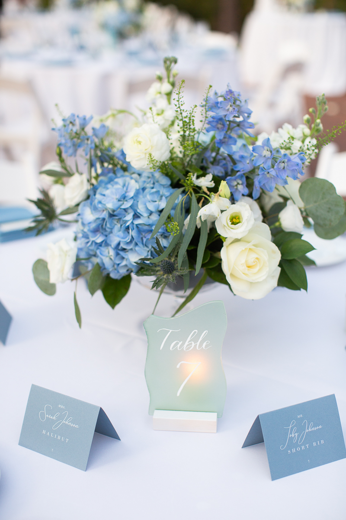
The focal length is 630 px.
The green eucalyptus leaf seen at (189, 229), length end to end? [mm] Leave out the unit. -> 104
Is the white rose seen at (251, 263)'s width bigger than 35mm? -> Yes
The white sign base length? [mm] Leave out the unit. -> 91
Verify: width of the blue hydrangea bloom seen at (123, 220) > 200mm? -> No
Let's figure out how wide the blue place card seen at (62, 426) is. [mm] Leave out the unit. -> 86
